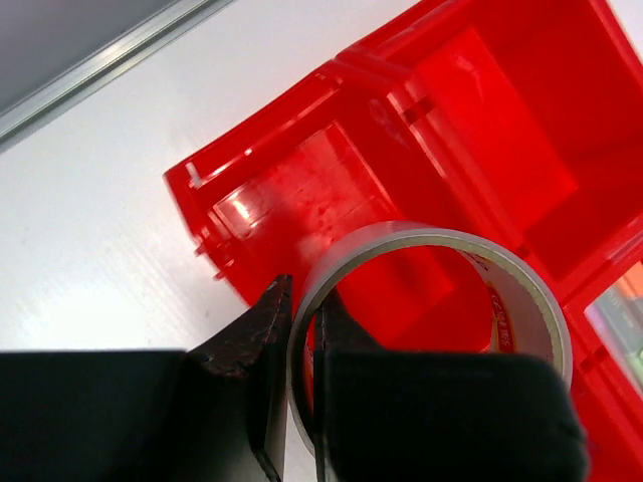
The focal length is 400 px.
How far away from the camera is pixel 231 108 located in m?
0.252

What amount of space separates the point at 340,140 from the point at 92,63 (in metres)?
0.161

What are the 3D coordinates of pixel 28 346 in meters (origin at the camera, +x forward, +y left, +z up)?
(0.234, 0.176, -0.061)

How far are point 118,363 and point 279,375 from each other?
0.054 m

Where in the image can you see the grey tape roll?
(502,291)

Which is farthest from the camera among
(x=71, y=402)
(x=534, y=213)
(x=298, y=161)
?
(x=534, y=213)

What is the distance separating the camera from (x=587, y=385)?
0.678ft

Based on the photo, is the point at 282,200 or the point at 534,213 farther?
the point at 534,213

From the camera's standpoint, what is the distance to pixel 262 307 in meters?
0.111

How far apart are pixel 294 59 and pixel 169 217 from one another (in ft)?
0.430

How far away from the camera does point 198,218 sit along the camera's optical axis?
0.180 m

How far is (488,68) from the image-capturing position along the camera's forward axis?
27.5cm

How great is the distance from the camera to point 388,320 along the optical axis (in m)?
0.264

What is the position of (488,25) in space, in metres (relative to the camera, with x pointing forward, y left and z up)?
(0.255, -0.109, 0.143)

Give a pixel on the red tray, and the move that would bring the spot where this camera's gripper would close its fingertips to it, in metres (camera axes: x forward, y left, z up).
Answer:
(502, 131), offset (0.129, -0.135, 0.097)

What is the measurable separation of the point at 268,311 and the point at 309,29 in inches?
8.72

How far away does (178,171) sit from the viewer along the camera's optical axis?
20.9 cm

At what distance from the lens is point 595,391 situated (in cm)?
20.6

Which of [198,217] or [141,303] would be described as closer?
[198,217]
